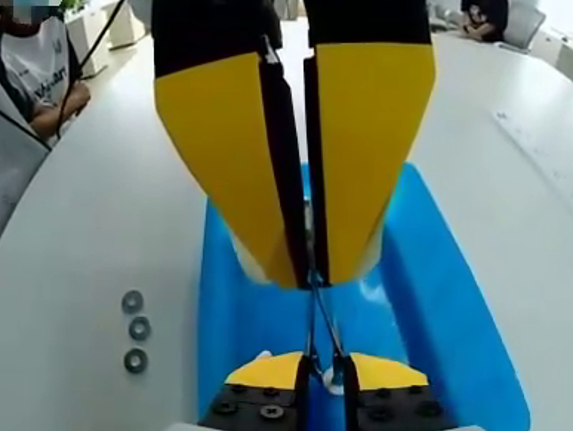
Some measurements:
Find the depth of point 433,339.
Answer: 0.144 metres.
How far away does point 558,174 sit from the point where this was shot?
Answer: 0.259 metres.
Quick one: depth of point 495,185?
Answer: 0.244 metres.
